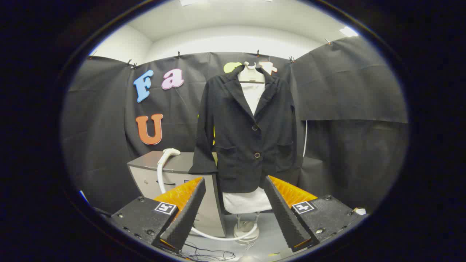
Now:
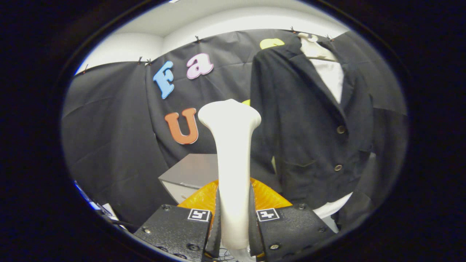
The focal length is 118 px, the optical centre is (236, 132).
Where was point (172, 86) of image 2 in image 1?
[147, 92]
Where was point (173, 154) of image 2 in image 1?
[137, 151]
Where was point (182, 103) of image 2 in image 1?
[153, 108]
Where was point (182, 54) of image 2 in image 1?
[163, 66]
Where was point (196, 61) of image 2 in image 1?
[171, 74]
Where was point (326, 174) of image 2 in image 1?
[248, 159]
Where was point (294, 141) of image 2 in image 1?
[220, 133]
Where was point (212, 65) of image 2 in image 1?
[182, 80]
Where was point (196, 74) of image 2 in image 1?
[168, 86]
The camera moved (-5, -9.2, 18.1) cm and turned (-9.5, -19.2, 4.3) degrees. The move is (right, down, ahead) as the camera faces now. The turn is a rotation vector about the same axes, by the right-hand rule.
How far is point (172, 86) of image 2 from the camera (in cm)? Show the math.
Same point in image 1: (147, 92)
Lens distortion: too large to triangulate
Depth by eye ≈ 66.2 cm
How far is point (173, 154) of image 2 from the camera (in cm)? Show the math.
Same point in image 1: (137, 151)
Lens distortion: too large to triangulate
Depth by eye ≈ 79.5 cm
